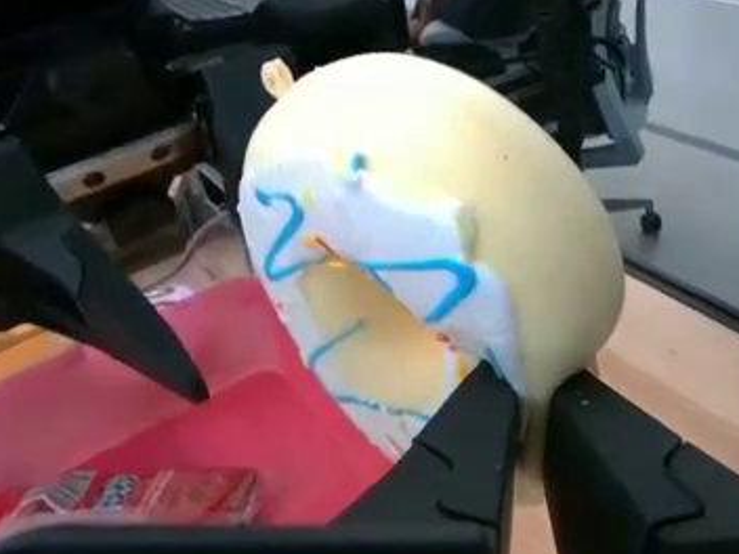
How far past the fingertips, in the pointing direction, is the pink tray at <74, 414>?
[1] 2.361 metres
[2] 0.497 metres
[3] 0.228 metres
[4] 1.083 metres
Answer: 3
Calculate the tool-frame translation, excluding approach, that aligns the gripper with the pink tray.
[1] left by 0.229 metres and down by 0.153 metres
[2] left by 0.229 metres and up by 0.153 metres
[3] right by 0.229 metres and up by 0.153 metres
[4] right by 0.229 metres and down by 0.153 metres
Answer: 1
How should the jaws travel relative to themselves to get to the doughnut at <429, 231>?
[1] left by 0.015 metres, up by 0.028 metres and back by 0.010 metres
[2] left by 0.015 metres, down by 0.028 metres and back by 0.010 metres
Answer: 1
